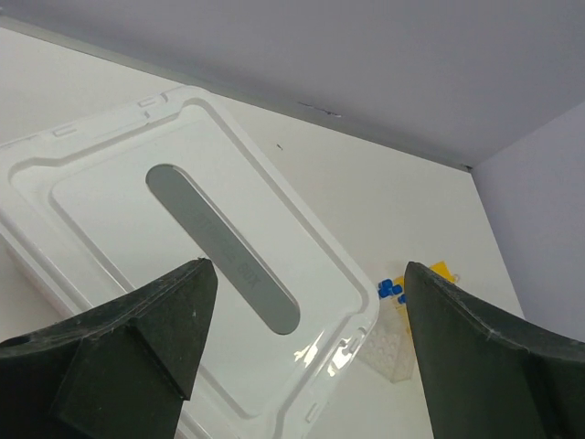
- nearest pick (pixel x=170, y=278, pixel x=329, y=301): Pixel x=170, y=278
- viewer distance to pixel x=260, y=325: 31 centimetres
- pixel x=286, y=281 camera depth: 34 centimetres
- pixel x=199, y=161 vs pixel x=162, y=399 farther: Pixel x=199, y=161
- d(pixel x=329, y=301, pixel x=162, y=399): 26 centimetres
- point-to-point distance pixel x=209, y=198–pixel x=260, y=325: 11 centimetres
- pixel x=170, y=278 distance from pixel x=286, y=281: 22 centimetres
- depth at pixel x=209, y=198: 33 centimetres
